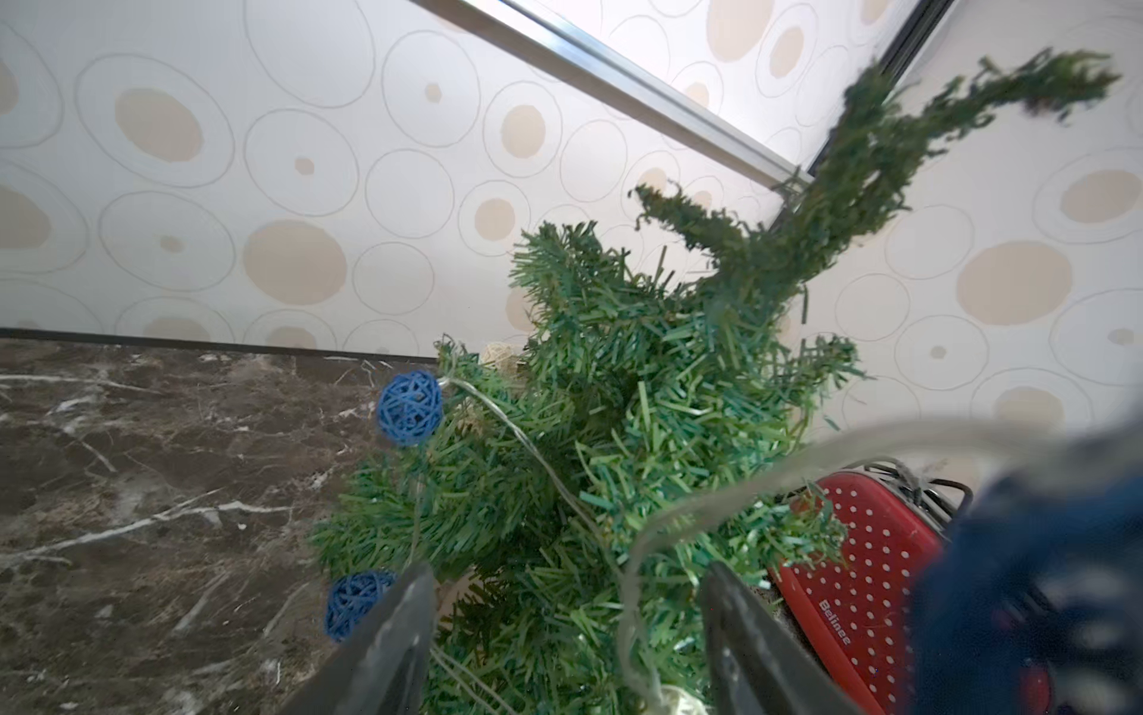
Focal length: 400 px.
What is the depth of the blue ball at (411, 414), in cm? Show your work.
Real size ~ 2.8 cm
Edge pixels: (401, 374), (418, 443)
Size in pixels = sqrt((418 - 401)**2 + (443 - 374)**2) = 71 px
Distance = focal length * real size / size in pixels = 400 * 2.8 / 71 = 15.8 cm
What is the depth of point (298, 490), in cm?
38.1
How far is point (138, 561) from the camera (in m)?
0.296
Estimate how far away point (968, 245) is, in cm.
56.6
